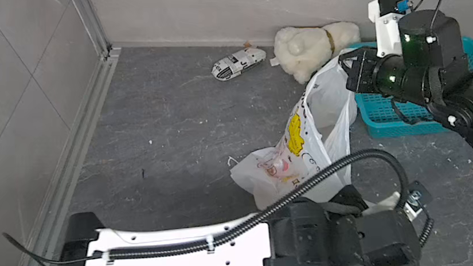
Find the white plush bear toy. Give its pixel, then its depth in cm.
(300, 51), 106.4 cm
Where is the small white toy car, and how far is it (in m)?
(231, 66), 1.137 m
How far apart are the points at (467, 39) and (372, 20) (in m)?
0.588
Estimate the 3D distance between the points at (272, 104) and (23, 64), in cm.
57.5
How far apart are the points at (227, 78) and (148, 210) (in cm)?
39.0
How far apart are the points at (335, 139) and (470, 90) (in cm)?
34.6
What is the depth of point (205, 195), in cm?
93.7
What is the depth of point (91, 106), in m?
1.143
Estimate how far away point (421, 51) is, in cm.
50.4
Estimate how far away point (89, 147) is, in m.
1.023
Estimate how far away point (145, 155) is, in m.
1.003
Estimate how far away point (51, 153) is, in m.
1.033
